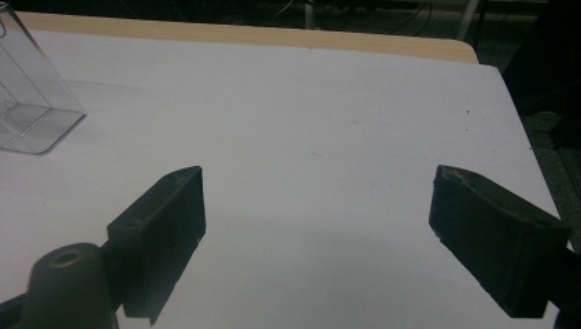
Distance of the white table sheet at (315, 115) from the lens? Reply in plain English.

The camera depth at the white table sheet at (315, 115) is 10.5 inches.

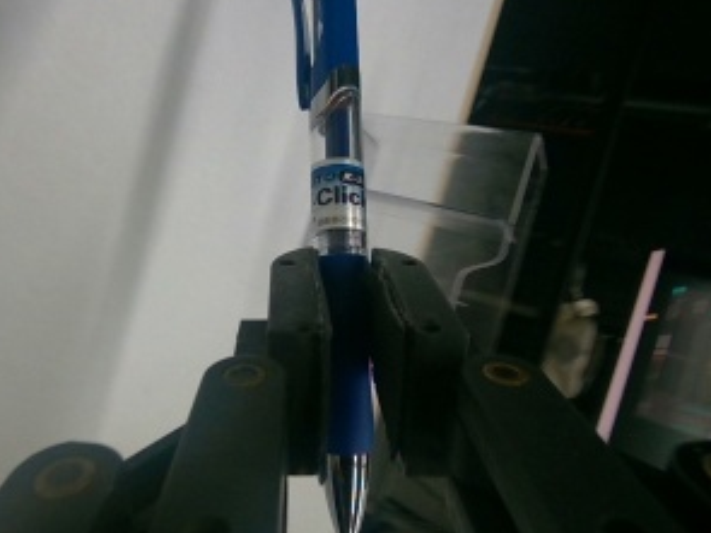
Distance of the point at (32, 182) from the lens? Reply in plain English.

The camera depth at the point at (32, 182) is 5.4 inches.

